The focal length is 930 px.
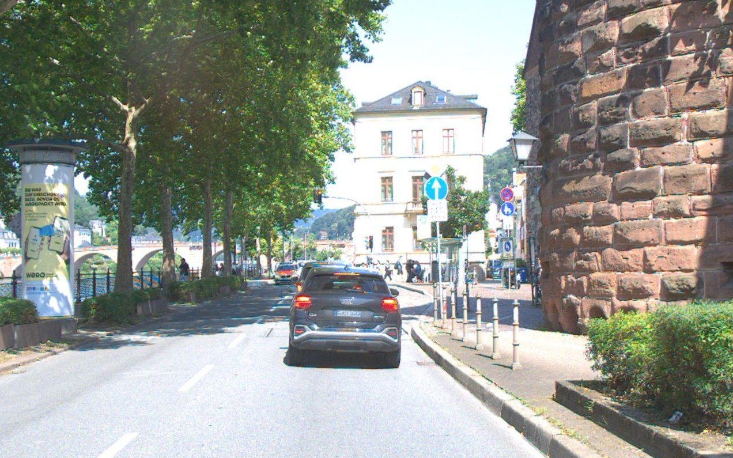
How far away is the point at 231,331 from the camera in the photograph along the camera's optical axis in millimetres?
21397

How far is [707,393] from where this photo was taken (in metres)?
6.63

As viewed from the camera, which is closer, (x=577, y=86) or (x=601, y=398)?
(x=601, y=398)

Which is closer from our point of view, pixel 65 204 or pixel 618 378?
pixel 618 378

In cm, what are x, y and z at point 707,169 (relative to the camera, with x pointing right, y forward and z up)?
(564, 1556, 92)

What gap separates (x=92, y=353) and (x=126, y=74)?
1437 centimetres

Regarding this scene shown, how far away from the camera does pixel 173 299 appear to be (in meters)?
38.7

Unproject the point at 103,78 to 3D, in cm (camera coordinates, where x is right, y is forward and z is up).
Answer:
(-816, 2890, 446)

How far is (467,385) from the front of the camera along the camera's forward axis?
12.3 meters

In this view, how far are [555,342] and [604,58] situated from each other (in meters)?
4.97

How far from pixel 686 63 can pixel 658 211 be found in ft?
7.84

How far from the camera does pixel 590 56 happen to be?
56.4 feet

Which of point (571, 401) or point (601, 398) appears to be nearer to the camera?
point (601, 398)

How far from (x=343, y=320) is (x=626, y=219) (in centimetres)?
574

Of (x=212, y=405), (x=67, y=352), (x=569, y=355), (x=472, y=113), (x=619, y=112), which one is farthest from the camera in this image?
(x=472, y=113)

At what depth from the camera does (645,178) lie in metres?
16.2

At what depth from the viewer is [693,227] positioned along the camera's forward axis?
15421 millimetres

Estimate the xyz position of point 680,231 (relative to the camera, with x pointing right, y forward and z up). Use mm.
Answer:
(5271, 15764, -40)

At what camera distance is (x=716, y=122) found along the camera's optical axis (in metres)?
15.5

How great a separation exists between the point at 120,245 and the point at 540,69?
16565 millimetres

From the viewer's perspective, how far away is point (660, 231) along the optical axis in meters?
16.0

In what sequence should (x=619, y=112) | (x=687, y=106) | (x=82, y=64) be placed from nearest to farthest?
(x=687, y=106)
(x=619, y=112)
(x=82, y=64)

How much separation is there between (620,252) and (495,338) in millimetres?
2649
